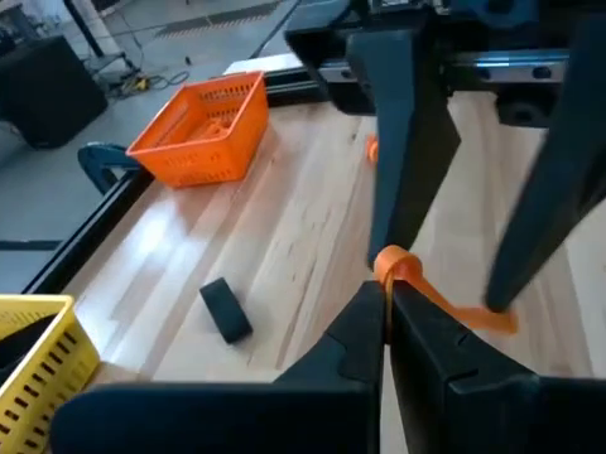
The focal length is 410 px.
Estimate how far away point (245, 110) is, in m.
0.419
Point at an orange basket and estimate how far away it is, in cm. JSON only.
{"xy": [193, 146], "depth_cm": 38.3}
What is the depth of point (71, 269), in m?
0.368
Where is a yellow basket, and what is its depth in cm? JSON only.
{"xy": [9, 429], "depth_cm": 22.4}
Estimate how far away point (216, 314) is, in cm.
27.6
